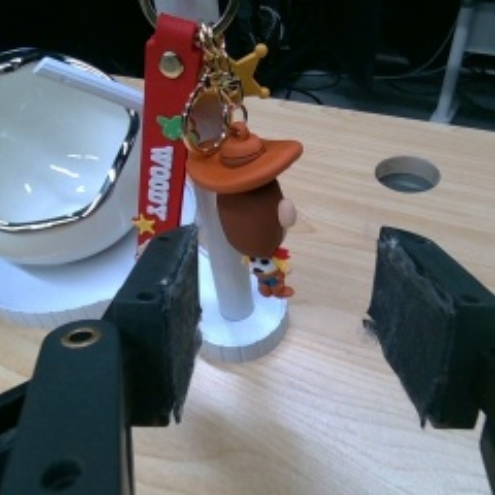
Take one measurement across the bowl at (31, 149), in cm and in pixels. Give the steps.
Physical size ~ 12.6 cm
Edges: (31, 50), (31, 262)
Apparent size = 262 - 50 = 212 px
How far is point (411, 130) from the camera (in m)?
0.401
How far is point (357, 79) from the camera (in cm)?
162.3
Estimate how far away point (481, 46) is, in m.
1.388
